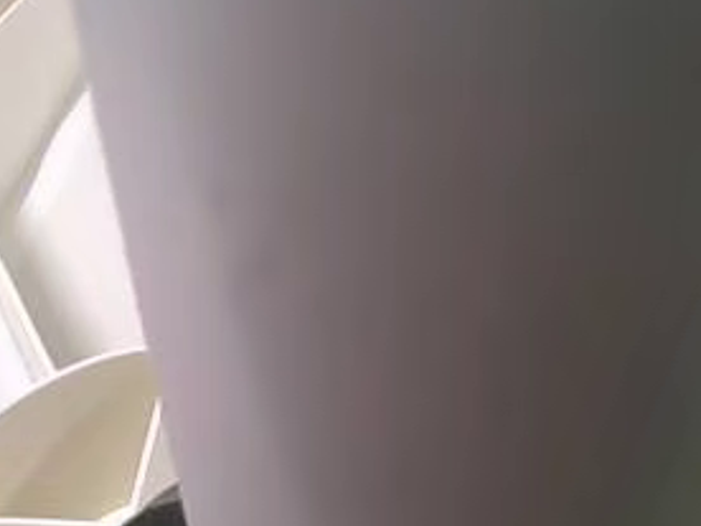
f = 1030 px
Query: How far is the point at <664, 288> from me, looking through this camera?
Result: That's 48 millimeters.
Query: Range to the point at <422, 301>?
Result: 50 millimeters, roughly.
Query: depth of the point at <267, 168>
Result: 50 millimeters or so.
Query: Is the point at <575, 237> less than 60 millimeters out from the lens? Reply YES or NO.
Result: YES
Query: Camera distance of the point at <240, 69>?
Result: 49 millimeters, roughly.
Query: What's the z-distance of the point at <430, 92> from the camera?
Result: The depth is 46 millimeters.
